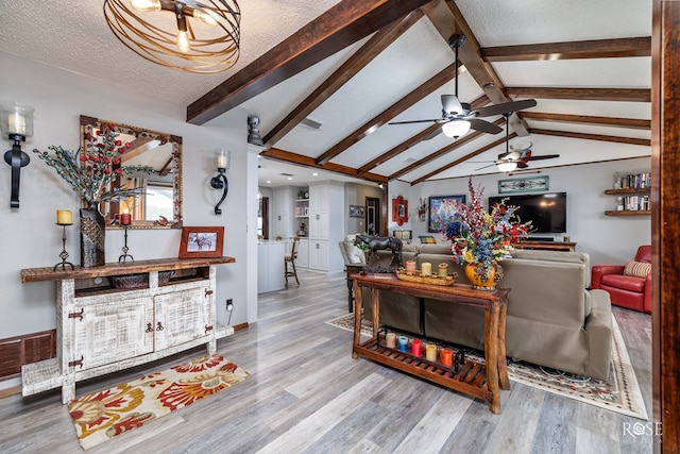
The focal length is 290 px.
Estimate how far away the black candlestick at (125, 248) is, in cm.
258.6
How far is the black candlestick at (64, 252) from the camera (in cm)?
220.4
